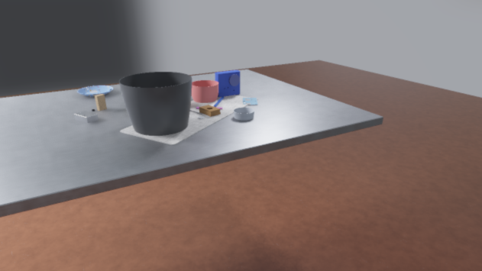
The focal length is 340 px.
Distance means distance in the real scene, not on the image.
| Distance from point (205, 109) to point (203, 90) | 13.1 cm |
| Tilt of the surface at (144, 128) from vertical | 12 deg |
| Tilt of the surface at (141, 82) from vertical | 5 deg |
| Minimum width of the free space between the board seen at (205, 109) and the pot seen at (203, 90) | 7.6 cm |
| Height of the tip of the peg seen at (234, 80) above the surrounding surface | 0.9 cm |
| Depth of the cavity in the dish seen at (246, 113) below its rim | 1.8 cm |
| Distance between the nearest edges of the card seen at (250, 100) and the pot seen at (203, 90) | 9.4 cm |
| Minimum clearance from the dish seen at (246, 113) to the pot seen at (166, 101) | 14.6 cm |
